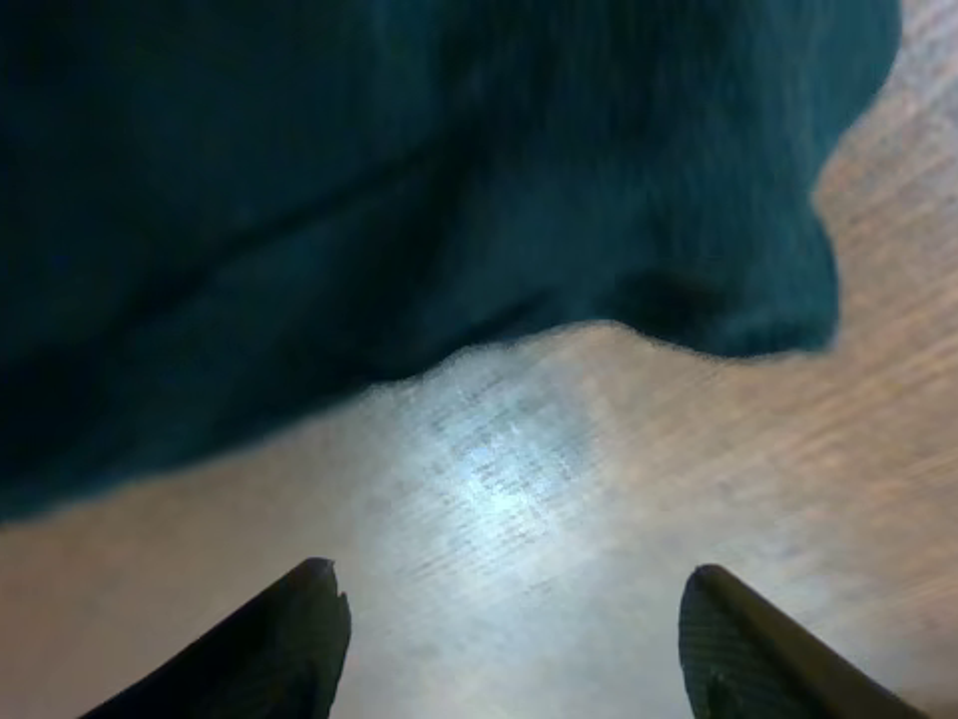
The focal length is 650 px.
Operator: Give the fingertip-relative position of the black fabric at pixel (236,200), gripper frame. [inches] Round it.
Robot: Left by 2 in / up by 2 in / forward by 1 in.
